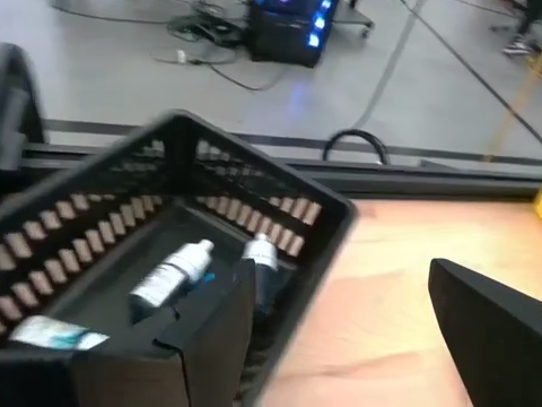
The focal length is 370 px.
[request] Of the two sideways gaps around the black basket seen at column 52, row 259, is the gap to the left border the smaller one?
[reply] yes
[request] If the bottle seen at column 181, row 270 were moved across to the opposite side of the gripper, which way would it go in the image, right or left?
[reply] right
